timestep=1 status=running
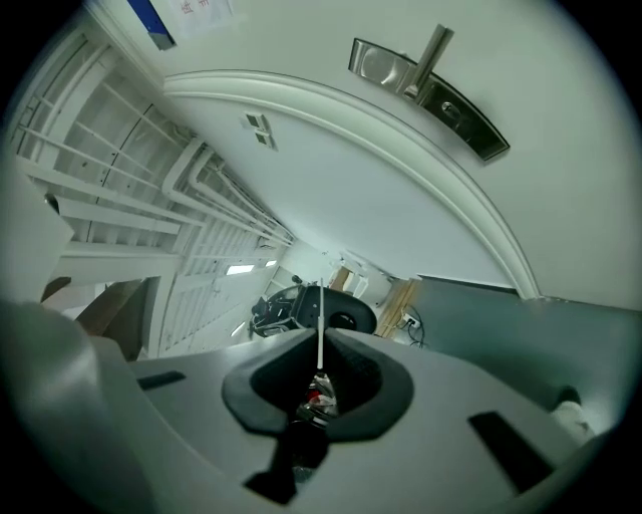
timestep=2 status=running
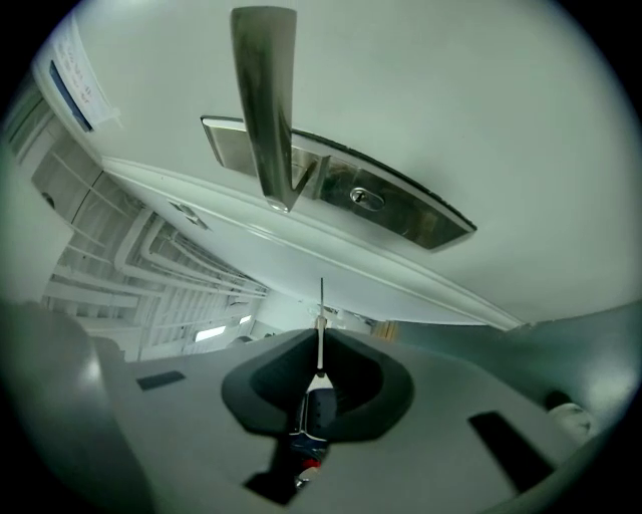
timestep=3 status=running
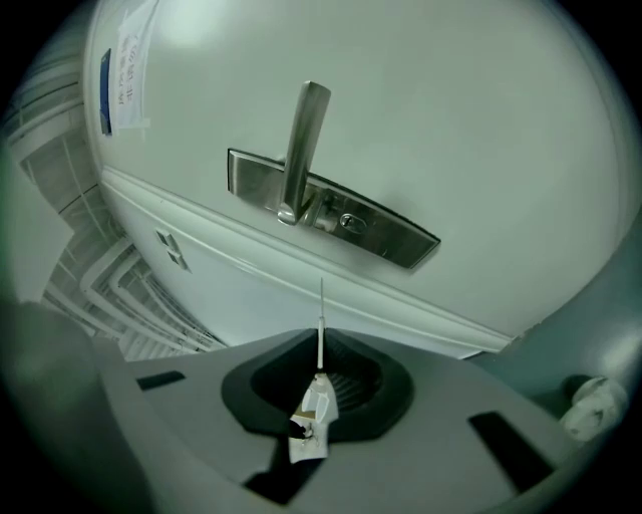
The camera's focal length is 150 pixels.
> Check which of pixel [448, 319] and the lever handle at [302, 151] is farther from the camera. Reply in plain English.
It's pixel [448, 319].
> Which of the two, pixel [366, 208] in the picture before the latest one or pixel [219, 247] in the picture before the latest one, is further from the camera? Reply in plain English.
Pixel [219, 247] in the picture before the latest one, it's more distant.
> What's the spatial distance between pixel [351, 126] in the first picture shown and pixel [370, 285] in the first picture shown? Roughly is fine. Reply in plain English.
That's roughly 214cm.
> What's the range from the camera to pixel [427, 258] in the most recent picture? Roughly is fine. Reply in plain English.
Its depth is about 21cm.
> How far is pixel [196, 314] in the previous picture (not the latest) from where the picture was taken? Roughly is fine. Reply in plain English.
About 193cm from the camera.
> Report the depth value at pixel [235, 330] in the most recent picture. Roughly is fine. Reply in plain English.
That's 104cm.
